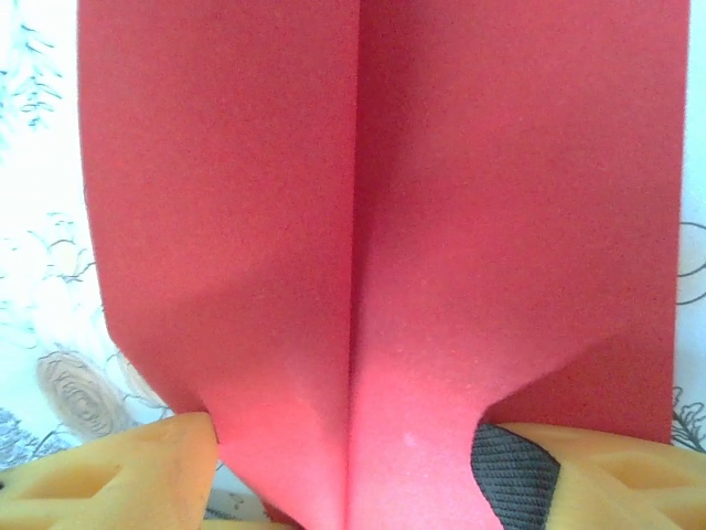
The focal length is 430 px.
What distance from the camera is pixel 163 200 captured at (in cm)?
7.7

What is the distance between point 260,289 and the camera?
7.8 centimetres

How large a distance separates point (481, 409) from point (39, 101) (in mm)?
101

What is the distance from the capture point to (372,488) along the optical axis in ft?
0.305

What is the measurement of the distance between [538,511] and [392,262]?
1.87 inches

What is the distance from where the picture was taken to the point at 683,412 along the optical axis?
0.065 meters

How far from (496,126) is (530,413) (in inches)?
1.83

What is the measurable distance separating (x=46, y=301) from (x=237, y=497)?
0.228 ft

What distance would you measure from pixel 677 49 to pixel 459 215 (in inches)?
1.24

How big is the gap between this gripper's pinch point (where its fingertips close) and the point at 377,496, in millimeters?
16

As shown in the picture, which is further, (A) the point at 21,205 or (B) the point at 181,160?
(A) the point at 21,205

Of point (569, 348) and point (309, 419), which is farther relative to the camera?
point (309, 419)

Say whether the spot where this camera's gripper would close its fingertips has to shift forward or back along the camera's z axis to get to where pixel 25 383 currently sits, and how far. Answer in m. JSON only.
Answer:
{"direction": "forward", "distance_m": 0.032}

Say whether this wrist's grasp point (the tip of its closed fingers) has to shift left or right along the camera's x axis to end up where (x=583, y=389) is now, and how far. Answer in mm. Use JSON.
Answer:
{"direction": "right", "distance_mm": 35}

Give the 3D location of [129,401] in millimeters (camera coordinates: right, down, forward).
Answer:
(-59, 35, 110)

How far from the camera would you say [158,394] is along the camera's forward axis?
9.9cm

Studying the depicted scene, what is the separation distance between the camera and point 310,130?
0.067m

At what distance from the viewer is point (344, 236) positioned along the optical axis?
7.1 cm

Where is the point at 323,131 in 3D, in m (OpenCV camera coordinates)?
(-0.005, -0.020, 0.067)

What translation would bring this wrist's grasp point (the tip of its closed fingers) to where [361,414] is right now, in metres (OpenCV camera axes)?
(0.000, -0.006, -0.008)

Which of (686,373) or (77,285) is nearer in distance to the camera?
(686,373)

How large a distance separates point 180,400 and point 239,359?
0.022 metres

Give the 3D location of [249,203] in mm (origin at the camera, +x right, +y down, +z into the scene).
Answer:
(-18, -10, 72)

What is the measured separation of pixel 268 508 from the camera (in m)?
0.108

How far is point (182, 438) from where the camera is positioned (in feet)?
0.254
